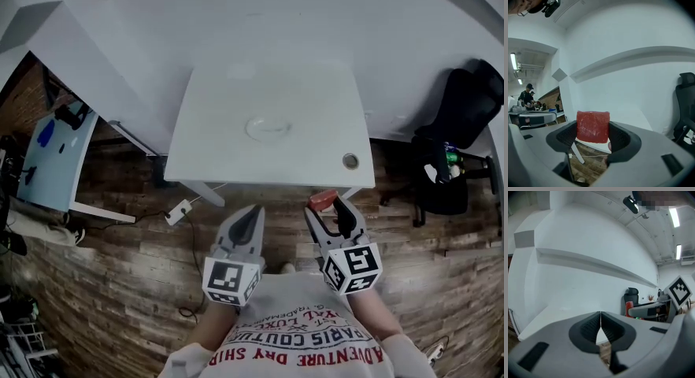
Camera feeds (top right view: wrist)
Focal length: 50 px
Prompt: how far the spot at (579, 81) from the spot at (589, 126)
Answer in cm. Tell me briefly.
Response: The spot at (579, 81) and the spot at (589, 126) are 102.9 centimeters apart.

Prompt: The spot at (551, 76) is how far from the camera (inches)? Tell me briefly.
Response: Measured from the camera, the spot at (551, 76) is 51.3 inches away.

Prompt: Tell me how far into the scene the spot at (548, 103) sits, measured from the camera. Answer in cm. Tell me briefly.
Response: The range from the camera to the spot at (548, 103) is 197.1 centimeters.

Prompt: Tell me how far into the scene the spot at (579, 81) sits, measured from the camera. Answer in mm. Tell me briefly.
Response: The spot at (579, 81) lies at roughly 993 millimeters from the camera.

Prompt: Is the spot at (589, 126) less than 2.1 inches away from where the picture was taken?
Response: No

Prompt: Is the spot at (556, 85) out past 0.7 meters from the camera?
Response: Yes

